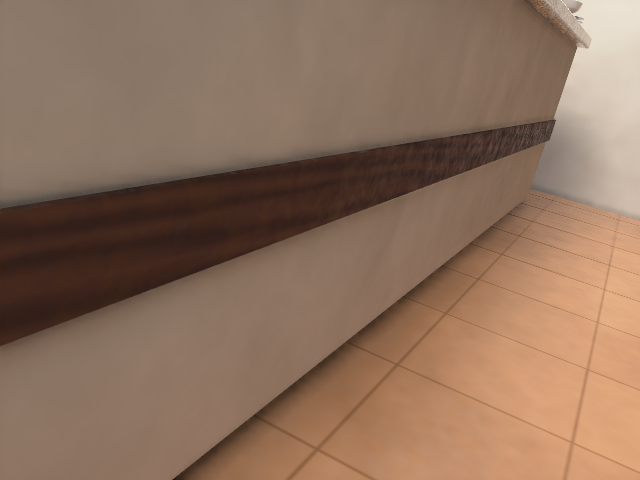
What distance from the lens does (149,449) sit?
0.80 metres

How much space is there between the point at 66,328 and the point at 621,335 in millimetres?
1765

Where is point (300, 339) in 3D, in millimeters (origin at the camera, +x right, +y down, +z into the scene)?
(-37, 190, 1144)

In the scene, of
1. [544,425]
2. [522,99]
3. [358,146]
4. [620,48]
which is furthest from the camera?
[620,48]

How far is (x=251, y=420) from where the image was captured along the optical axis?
109.6 cm

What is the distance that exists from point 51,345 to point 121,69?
0.891 ft

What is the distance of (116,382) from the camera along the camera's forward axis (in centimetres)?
68.9

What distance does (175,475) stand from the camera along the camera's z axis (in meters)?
0.89

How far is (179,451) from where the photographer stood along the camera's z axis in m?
0.87

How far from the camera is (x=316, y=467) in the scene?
101.3 centimetres

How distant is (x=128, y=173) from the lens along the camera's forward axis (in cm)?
59.5

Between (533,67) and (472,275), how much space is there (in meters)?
0.88

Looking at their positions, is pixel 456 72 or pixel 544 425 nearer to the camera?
pixel 544 425

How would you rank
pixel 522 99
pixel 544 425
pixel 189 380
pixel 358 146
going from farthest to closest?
pixel 522 99 > pixel 544 425 > pixel 358 146 > pixel 189 380

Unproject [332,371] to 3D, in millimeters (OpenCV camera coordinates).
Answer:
(27, 289, 1315)

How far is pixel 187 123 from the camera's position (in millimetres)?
648

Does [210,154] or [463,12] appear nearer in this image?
[210,154]

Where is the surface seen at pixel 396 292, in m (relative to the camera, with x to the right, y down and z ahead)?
(0.211, 0.145, 1.653)

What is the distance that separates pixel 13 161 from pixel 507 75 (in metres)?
1.80

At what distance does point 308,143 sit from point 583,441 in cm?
88.1

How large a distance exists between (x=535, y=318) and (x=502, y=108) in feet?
2.42

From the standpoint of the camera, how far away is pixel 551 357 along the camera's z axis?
161.6 centimetres

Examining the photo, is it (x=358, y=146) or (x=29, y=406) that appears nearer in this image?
(x=29, y=406)
